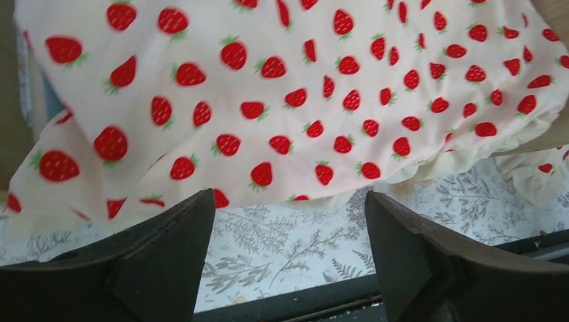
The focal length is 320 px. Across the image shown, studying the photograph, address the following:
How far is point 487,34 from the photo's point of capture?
271 millimetres

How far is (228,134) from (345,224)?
0.771ft

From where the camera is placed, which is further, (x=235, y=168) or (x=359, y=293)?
(x=359, y=293)

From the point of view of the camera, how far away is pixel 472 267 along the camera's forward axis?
6.0 cm

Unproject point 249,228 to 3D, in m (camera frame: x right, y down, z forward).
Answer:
(-0.039, 0.076, 0.355)

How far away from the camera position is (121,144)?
0.567 ft

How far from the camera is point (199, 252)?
126 millimetres

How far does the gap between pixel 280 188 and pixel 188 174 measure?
0.065m

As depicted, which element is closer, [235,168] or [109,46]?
[109,46]

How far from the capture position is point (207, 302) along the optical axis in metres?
0.334

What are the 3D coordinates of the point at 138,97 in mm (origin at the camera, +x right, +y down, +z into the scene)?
(-77, -34, 168)

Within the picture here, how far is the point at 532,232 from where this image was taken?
1.592 feet

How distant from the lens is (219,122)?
0.662 feet

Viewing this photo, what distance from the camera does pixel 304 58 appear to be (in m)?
0.211

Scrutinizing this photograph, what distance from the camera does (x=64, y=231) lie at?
0.303 m

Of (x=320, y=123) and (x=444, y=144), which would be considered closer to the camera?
(x=320, y=123)

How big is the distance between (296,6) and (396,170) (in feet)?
0.501

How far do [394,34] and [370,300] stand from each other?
12.45 inches

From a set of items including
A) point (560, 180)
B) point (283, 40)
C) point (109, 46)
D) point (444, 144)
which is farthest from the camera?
point (560, 180)

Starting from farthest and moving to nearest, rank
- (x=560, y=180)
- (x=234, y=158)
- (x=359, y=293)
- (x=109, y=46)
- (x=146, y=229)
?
(x=560, y=180)
(x=359, y=293)
(x=234, y=158)
(x=109, y=46)
(x=146, y=229)

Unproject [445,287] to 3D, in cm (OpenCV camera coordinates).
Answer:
(3.7, 2.9, 7.0)

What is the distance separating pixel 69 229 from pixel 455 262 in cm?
34.3
